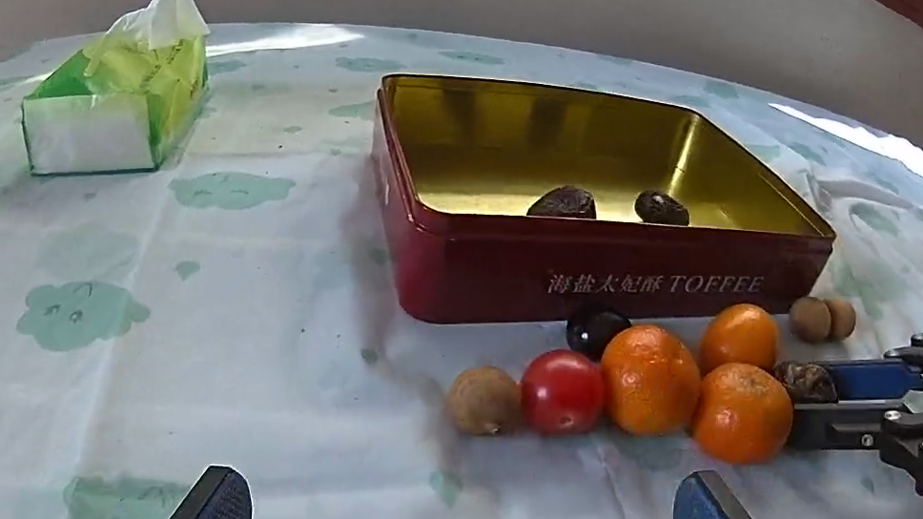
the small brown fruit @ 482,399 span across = 2.5 centimeters.
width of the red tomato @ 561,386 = 2.9 centimeters.
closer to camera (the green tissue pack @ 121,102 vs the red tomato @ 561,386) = The red tomato.
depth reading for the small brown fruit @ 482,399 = 19.4 centimeters.
